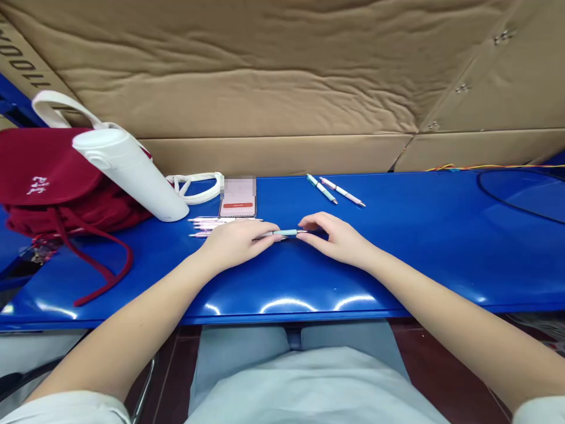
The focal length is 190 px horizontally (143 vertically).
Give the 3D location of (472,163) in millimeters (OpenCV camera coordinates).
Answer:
(506, -173, 532)

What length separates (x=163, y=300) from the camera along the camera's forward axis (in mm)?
205

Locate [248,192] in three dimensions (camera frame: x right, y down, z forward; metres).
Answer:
(-0.081, -0.062, 0.435)

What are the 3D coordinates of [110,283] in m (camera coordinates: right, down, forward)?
(-0.266, 0.145, 0.269)

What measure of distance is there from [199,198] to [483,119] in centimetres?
65.8

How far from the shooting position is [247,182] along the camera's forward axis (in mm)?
458

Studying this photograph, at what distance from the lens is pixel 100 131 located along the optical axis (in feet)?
0.72

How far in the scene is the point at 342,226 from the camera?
0.28 meters

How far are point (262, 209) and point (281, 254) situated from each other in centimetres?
14.5

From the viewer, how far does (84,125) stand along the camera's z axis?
1.101ft

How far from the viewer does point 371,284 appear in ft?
0.94

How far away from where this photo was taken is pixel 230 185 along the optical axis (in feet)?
1.48

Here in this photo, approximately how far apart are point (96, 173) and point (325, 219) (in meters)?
0.35

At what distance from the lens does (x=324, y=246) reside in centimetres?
27.3

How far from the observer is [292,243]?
31.5 cm
